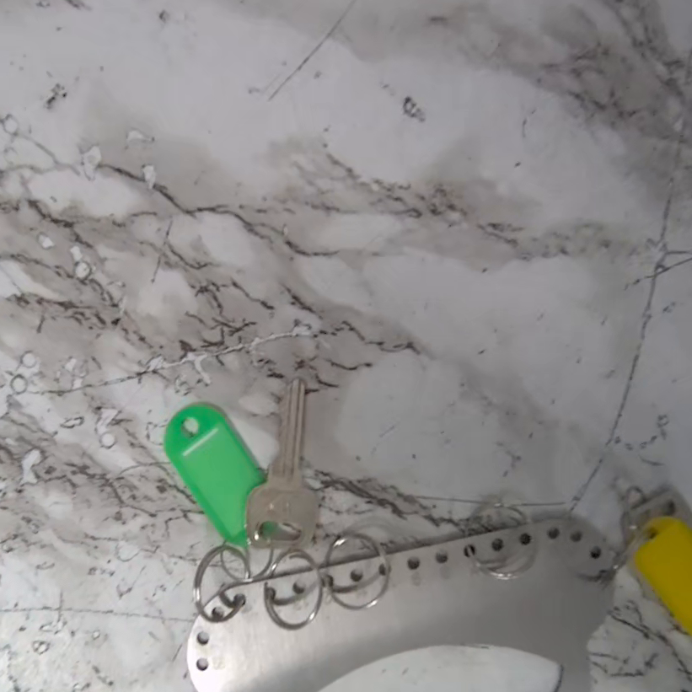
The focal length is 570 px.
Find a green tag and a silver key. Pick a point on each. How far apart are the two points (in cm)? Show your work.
Green tag: pixel (205, 449), depth ≈ 18.7 cm
Silver key: pixel (284, 505), depth ≈ 19.2 cm
Difference in the image plane ≈ 3.2 cm
Depth difference = 19.2 - 18.7 = 0.5 cm
Distance = √(difference in the image plane² + depth difference²) = √(3.2² + 0.5²) = 3.2 cm
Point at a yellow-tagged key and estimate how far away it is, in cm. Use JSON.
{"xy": [677, 565], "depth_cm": 19.7}
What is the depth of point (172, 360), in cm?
18.8
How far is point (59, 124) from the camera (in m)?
0.182
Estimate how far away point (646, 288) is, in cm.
19.8
